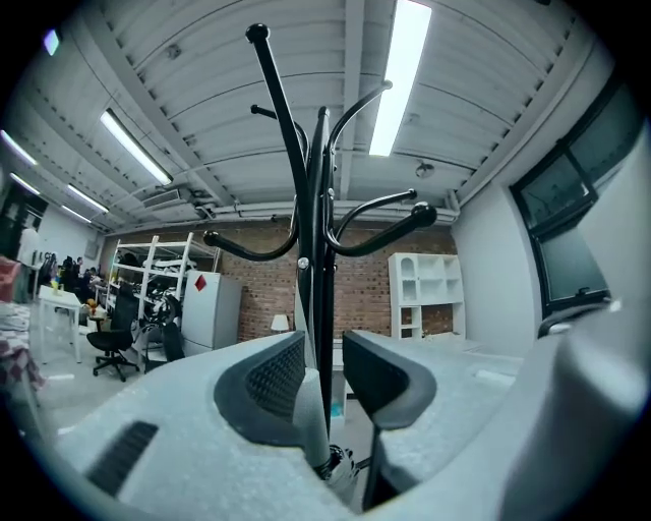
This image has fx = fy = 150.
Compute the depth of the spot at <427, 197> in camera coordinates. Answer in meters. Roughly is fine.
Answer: 2.2 m.
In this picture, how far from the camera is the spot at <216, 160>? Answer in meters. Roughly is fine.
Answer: 1.6 m.
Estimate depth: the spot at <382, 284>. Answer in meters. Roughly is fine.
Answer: 2.0 m.
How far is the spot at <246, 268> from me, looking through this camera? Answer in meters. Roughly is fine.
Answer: 2.2 m.
